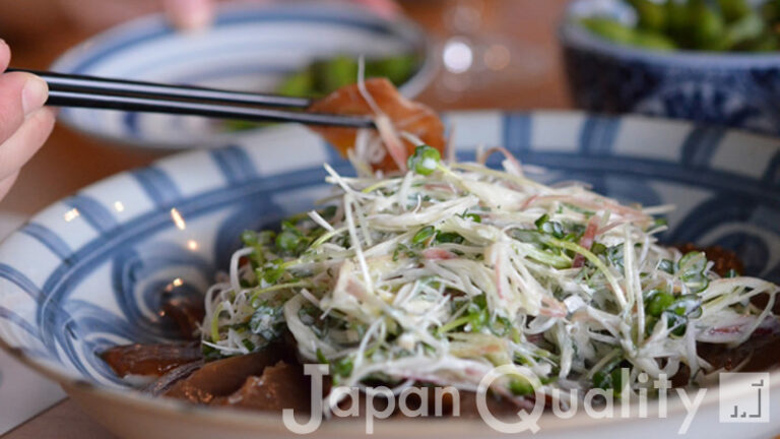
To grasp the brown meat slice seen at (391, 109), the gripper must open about 3cm.
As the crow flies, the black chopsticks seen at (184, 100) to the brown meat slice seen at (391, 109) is 9cm.
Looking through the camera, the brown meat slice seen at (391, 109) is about 45cm away.
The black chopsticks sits 40cm from the camera.
